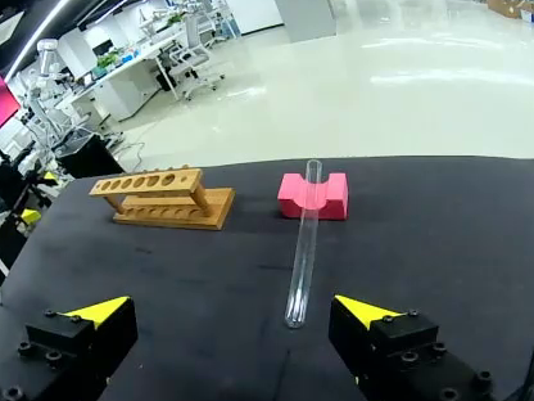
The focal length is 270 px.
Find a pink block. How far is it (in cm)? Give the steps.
Location: (331, 194)
Opposite edges: (277, 196), (347, 196)
Apparent size = 347 − 277 = 70 px
Real size ≈ 8.1 cm
Distance = focal length × real size ÷ apparent size = 270 × 8.1 ÷ 70 = 31.2 cm
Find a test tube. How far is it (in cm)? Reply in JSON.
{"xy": [310, 220], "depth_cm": 30.8}
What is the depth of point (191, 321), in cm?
29.0
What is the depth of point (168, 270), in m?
0.355
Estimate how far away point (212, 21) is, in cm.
426.5
